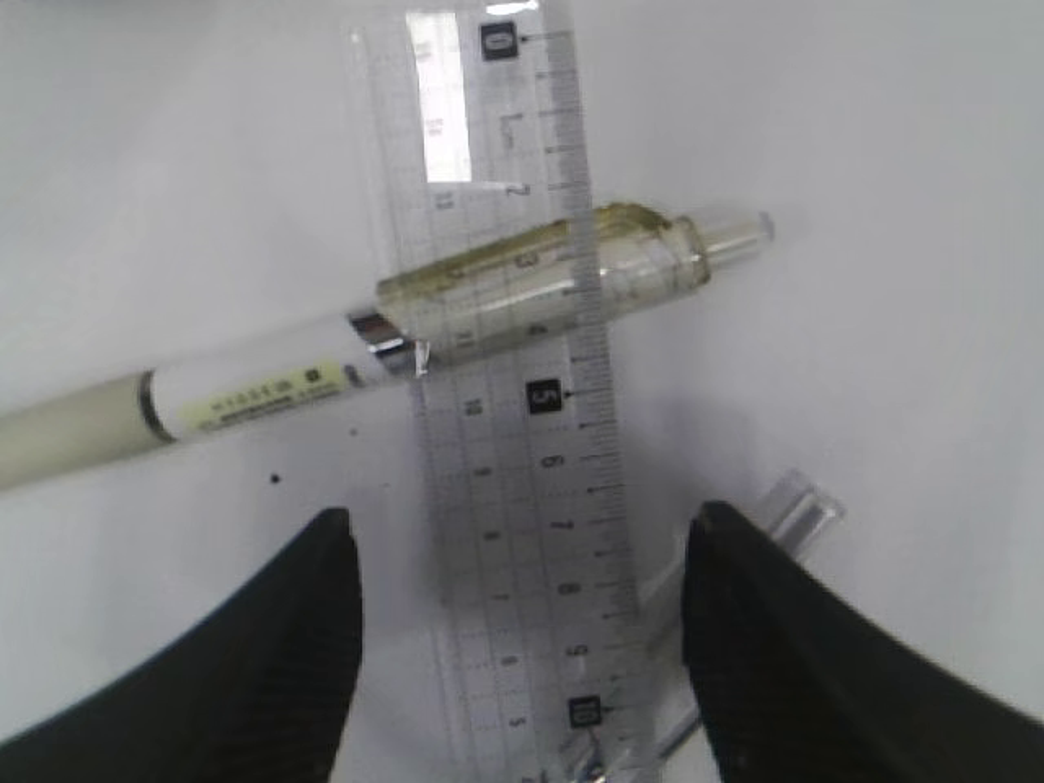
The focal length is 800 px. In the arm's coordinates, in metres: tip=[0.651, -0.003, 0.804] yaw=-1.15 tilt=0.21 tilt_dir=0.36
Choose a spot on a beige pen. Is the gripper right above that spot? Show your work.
Beige pen: pixel (410, 349)
Spot straight below the gripper: (516, 506)
Gap right in the picture: about -0.016 m
Gap up in the picture: about 0.027 m
Picture right, in the arm's axes = (cos(yaw), sin(yaw)) = (cos(-1.15), sin(-1.15)) = (0.408, -0.913)
Picture up, in the arm's axes = (-sin(yaw), cos(yaw)) = (0.913, 0.408)
Move = gap right * picture right + gap up * picture up = -0.016 * (0.408, -0.913) + 0.027 * (0.913, 0.408) = (0.018, 0.026) m
New position = tip + move = (0.651, -0.003) + (0.018, 0.026) = (0.669, 0.023) m
Length of the move = sqrt(0.018^2 + 0.026^2) = 0.032 m
Lined up (within 0.02 m)? 0.032 >= 0.02, so no
